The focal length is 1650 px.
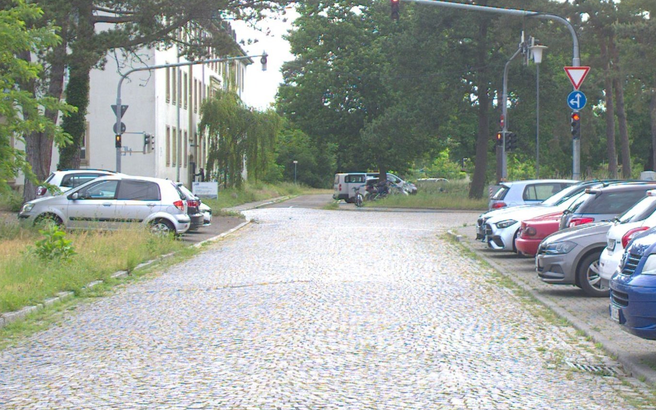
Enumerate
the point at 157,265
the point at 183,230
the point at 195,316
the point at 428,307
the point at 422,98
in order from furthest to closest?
the point at 422,98 > the point at 183,230 > the point at 157,265 > the point at 428,307 > the point at 195,316

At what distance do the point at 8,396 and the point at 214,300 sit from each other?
28.2 ft

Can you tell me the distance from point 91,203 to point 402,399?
25.8 m

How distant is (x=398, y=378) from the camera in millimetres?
12864

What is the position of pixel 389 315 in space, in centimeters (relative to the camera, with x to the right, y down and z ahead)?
(68, 122, 1834)

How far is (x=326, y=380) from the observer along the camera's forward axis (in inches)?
495

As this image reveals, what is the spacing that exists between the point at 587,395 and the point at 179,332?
530cm

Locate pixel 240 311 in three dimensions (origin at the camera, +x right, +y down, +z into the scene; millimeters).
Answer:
(-983, 1197, 18729)

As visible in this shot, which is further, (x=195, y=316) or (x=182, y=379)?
(x=195, y=316)

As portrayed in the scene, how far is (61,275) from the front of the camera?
22.3 meters

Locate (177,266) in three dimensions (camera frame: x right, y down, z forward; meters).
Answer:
(-2.65, 1.08, 29.08)

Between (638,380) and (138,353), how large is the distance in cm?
437

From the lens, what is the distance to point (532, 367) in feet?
45.8

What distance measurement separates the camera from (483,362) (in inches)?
554

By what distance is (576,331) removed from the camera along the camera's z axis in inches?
692

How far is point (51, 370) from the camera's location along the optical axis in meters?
13.6

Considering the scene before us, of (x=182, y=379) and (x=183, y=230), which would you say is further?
(x=183, y=230)

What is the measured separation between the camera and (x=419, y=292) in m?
21.9

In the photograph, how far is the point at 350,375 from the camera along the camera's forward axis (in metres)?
13.1

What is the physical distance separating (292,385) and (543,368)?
274 centimetres

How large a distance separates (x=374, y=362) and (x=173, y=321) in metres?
4.22

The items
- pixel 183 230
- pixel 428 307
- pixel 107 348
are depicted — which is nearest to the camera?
pixel 107 348

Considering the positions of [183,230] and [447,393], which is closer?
[447,393]
